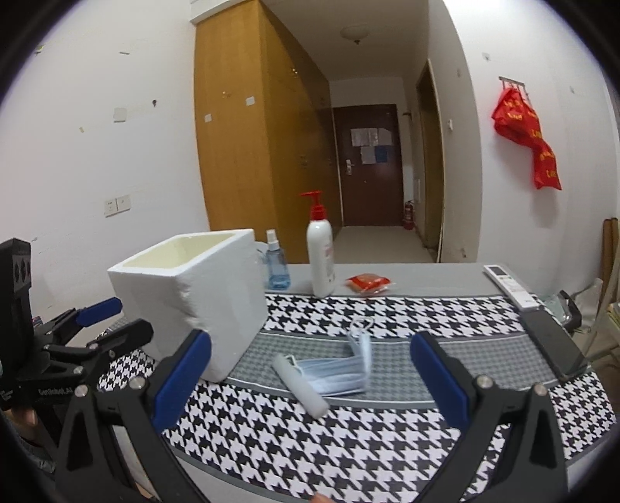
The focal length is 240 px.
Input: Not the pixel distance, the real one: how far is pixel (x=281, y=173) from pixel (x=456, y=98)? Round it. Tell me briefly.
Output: My estimate is 1.4 meters.
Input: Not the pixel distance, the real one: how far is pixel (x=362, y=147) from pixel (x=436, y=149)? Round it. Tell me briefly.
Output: My estimate is 1.5 meters.
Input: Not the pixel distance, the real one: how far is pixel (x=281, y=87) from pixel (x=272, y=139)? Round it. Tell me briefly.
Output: My estimate is 0.6 meters.
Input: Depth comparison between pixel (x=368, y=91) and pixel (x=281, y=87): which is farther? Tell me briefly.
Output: It's pixel (x=368, y=91).
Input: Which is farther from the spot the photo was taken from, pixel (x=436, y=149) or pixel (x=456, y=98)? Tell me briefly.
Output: Pixel (x=436, y=149) is the farther one.
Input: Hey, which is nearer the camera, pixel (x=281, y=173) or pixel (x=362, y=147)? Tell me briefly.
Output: Pixel (x=281, y=173) is nearer the lens.
